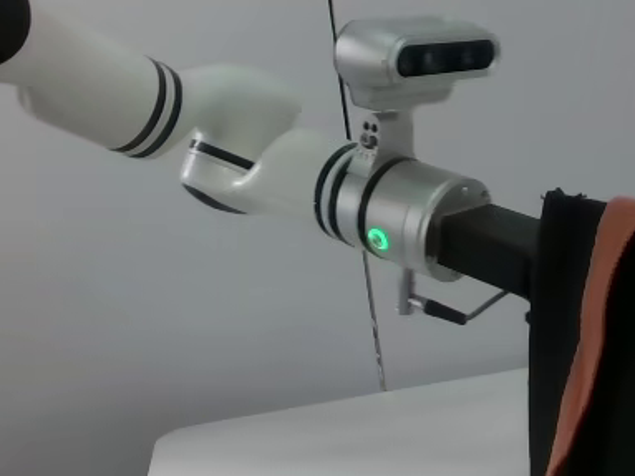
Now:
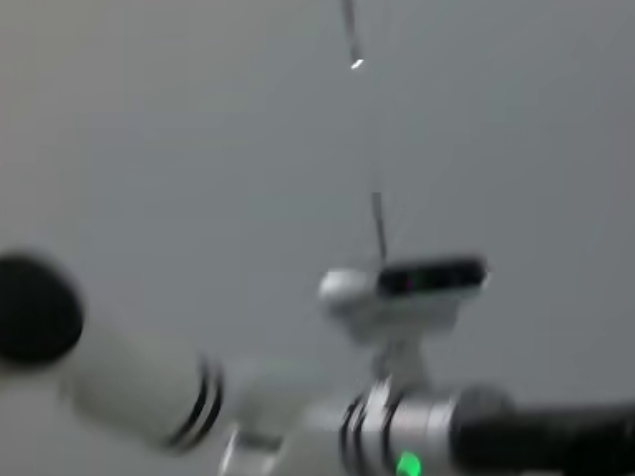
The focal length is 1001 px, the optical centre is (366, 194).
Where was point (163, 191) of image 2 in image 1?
out of view
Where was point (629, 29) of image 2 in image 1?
out of view
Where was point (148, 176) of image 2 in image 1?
out of view
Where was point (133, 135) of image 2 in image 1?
out of view
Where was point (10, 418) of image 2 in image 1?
out of view
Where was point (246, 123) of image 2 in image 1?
out of view
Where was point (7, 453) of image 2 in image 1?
out of view
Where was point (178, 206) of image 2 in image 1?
out of view
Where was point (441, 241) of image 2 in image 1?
out of view
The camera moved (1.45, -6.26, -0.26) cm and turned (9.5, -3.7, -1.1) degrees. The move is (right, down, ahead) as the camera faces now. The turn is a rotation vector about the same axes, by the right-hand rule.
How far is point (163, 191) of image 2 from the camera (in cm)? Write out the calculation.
Same point in image 1: out of view, so can't triangulate
Estimated depth ≈ 85.8 cm
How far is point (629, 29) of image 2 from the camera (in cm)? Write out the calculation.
Same point in image 1: out of view, so can't triangulate
Estimated depth ≈ 88.3 cm
